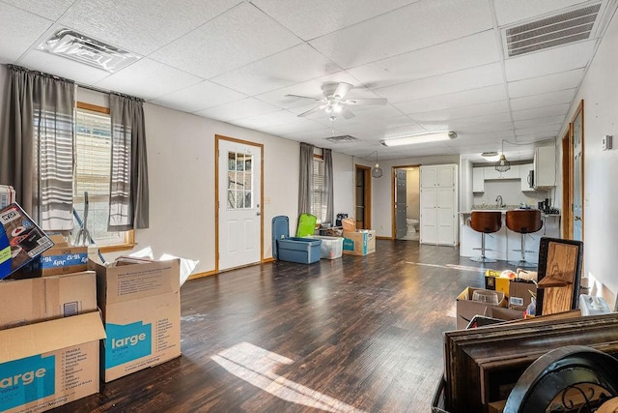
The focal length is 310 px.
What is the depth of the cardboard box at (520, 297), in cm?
249.4
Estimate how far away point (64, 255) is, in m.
2.049
